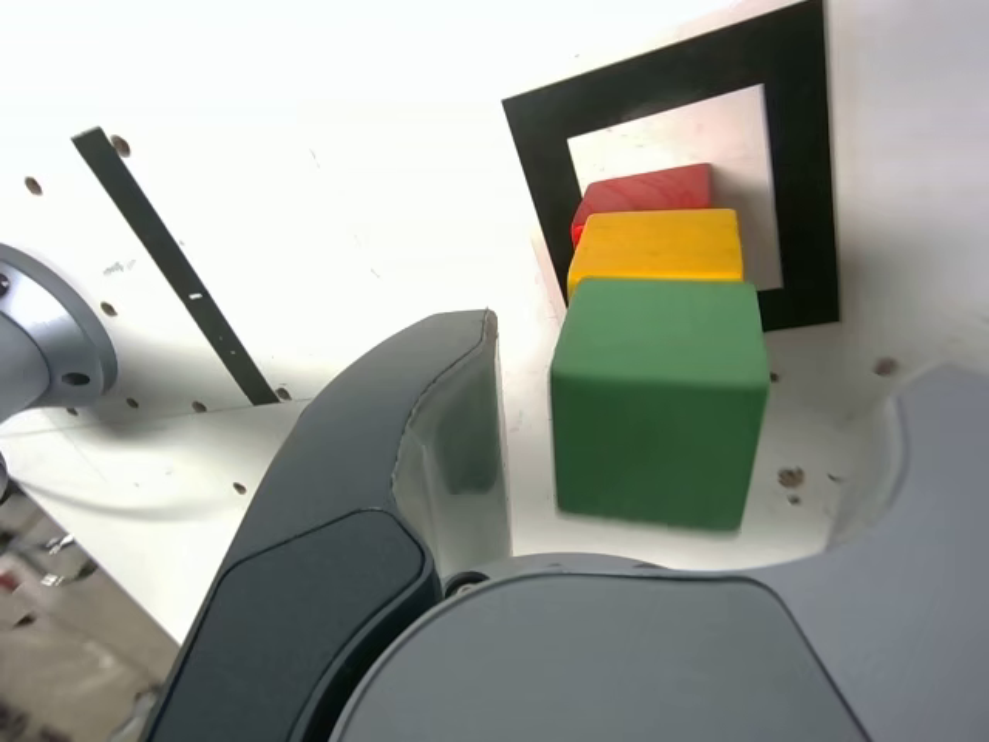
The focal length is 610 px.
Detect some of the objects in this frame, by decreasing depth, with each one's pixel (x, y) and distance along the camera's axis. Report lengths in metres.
red wooden cube: [686, 186], 0.189 m
yellow cube: [699, 245], 0.148 m

